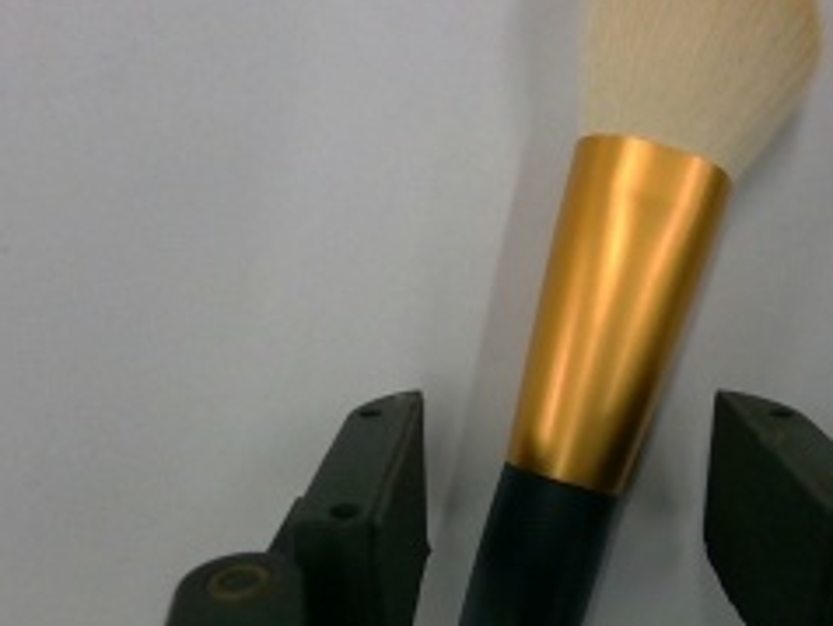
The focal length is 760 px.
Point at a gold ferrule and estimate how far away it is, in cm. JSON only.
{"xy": [645, 194], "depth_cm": 10.6}
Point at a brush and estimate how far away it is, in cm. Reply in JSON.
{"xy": [701, 43], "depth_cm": 10.9}
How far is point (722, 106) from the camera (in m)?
0.11
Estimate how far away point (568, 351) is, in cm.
10.9
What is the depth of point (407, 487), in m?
0.09
